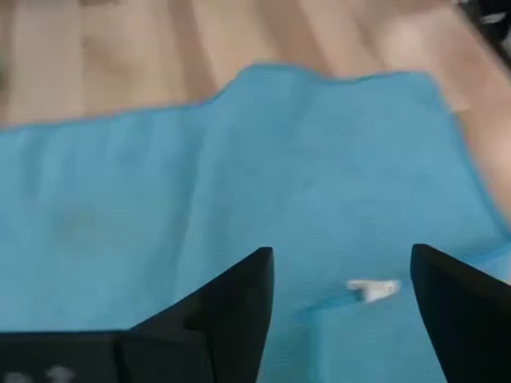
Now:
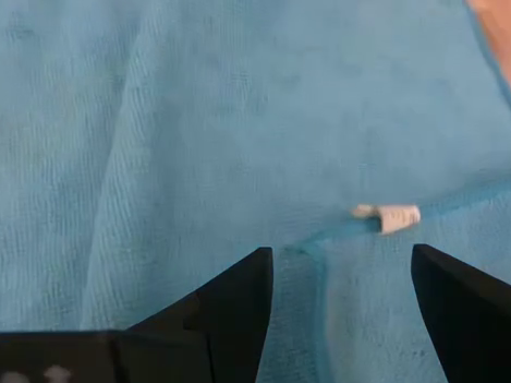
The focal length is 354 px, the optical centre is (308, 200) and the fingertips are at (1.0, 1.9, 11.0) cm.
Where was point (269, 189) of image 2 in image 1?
[285, 268]
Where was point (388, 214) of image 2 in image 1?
[373, 287]
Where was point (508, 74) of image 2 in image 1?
[480, 166]
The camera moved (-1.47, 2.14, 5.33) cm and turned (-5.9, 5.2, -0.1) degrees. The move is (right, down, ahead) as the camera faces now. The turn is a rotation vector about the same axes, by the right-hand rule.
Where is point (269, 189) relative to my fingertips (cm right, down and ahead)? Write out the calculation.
In image 1: (285, 268)
Lens distortion: small
Without the rotation = (285, 268) rotated by (5.9, -5.2, 0.1) degrees = (253, 231)
Parallax in y = 231 - 189 = 42 px
Pixels from centre = 231 - 200 = 31 px
Depth = (focal length * move down - pixels from centre * move ahead) / parallax = (354 * 2.14 - 31 * 5.33) / 42 = (757.56 - 165.23) / 42 = 592.33 / 42 = 14.1 cm
Right of the camera = (x - centre x) * depth / focal length = (269 - 308) * 14.1 / 354 = -1.6 cm
Down from the camera = (y - centre y) * depth / focal length = (189 - 200) * 14.1 / 354 = -0.4 cm
Offset = (right, down, depth) - fingertips = (-1.6, -0.4, 14.1) - (1.0, 1.9, 11.0) = (-2.6, -2.3, 3.1) cm
Would the fingertips close on that exact spot? no
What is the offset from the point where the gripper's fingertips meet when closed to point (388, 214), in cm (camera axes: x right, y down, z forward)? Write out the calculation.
In image 1: (373, 287)
Lens distortion: small
Without the rotation = (373, 287) rotated by (5.9, -5.2, 0.1) degrees = (339, 248)
Parallax in x = 339 - 388 = -49 px
Pixels from centre = 339 - 308 = 31 px
Depth = (focal length * move right - pixels from centre * move ahead) / parallax = (354 * (-1.47) - 31 * 5.33) / (-49) = (-520.38 - 165.23) / (-49) = -685.61 / (-49) = 14.0 cm
Right of the camera = (x - centre x) * depth / focal length = (388 - 308) * 14.0 / 354 = 3.2 cm
Down from the camera = (y - centre y) * depth / focal length = (214 - 200) * 14.0 / 354 = 0.6 cm
Offset = (right, down, depth) - fingertips = (3.2, 0.6, 14.0) - (1.0, 1.9, 11.0) = (2.2, -1.3, 3.0) cm
Would the fingertips close on that exact spot? no
